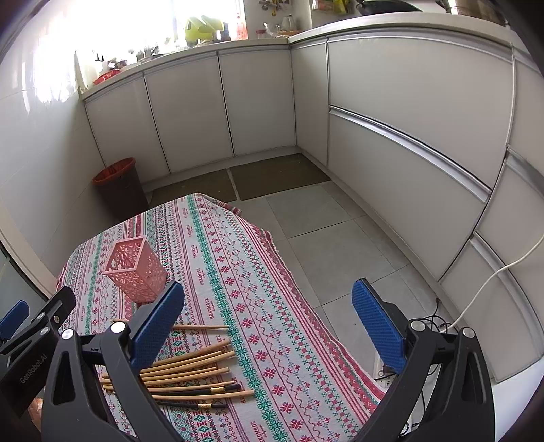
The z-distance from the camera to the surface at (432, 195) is 16.7in.
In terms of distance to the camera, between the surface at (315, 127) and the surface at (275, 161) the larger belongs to the surface at (275, 161).
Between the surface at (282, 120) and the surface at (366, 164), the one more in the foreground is the surface at (366, 164).
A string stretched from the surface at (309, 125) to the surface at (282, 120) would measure 8.0in.
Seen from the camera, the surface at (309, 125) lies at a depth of 39.4in.
